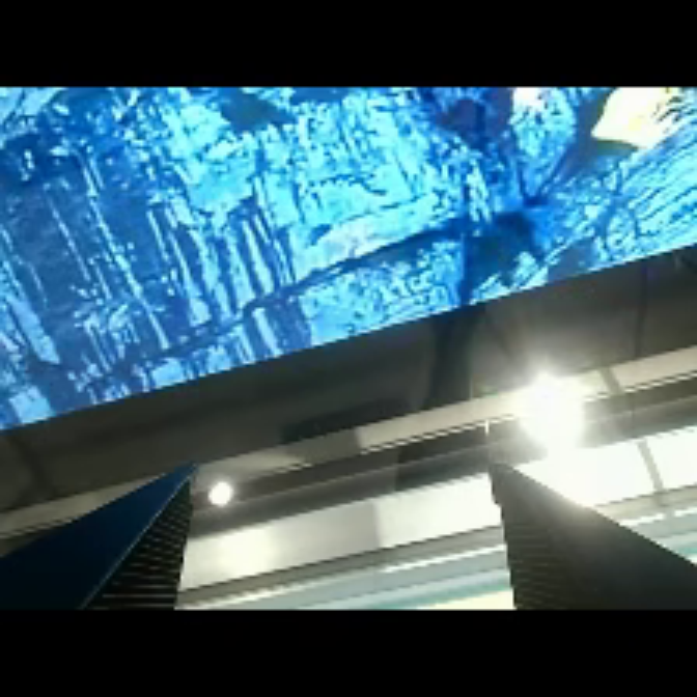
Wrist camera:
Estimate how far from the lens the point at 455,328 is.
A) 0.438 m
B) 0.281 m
B) 0.281 m
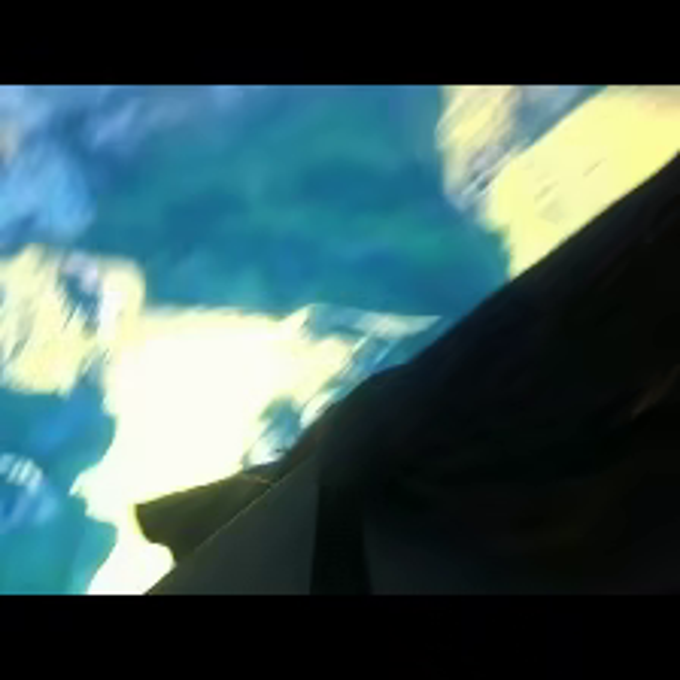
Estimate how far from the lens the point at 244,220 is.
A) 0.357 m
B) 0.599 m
B) 0.599 m
